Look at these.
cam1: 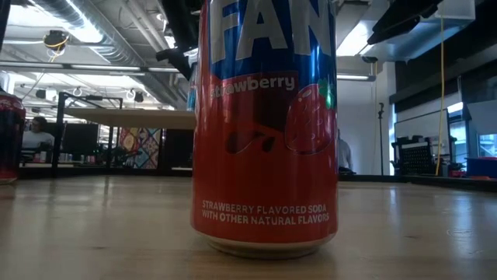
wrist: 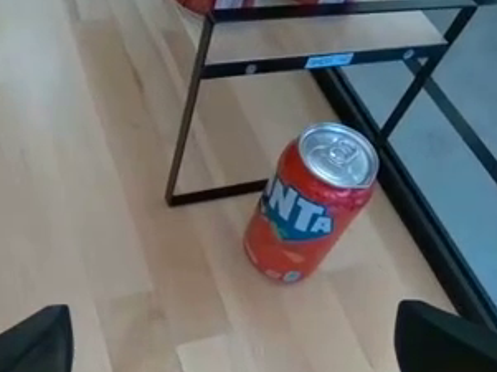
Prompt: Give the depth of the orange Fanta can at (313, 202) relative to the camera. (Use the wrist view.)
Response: Approximately 345 mm.

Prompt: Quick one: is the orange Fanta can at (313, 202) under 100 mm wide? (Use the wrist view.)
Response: yep

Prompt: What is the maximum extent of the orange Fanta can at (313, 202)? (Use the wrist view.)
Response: 126 mm or so.

